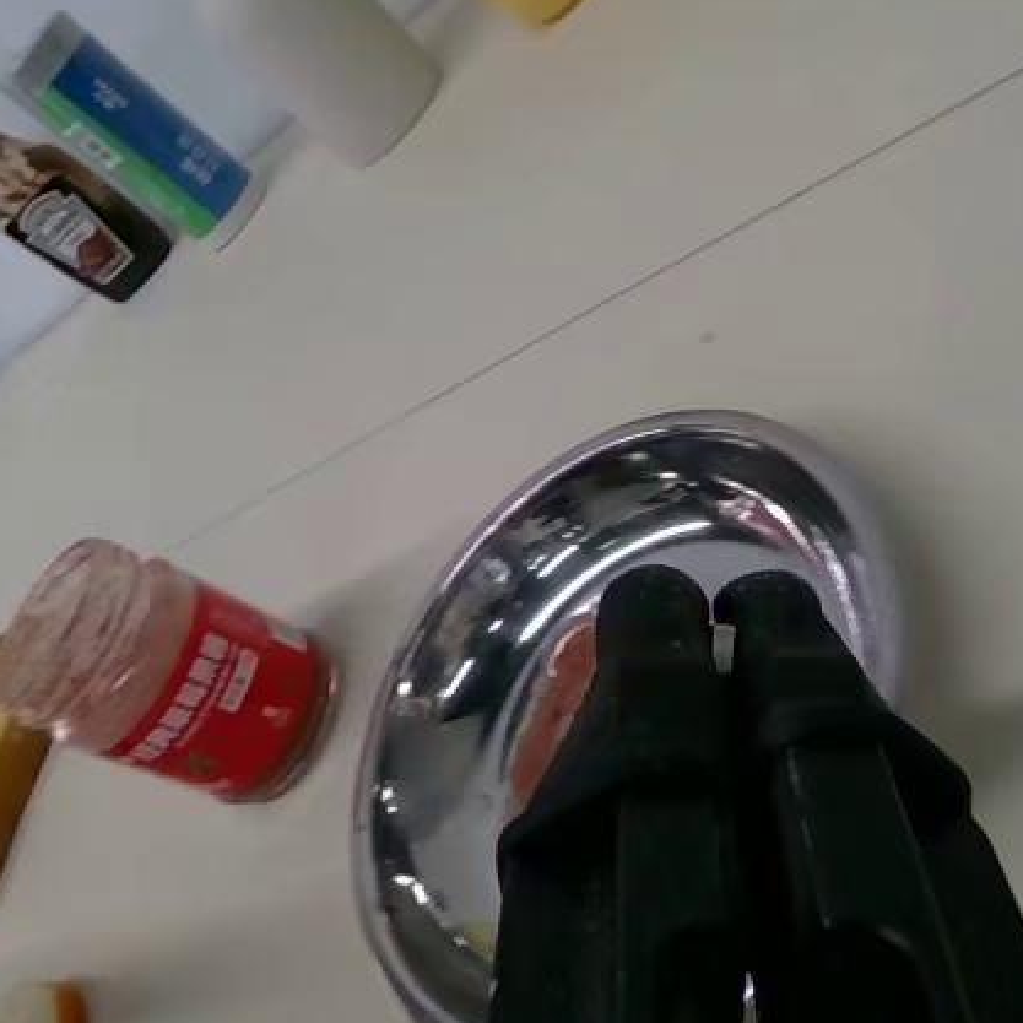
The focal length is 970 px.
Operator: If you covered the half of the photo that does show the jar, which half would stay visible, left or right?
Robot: right
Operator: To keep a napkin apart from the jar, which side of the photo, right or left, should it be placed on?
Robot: right
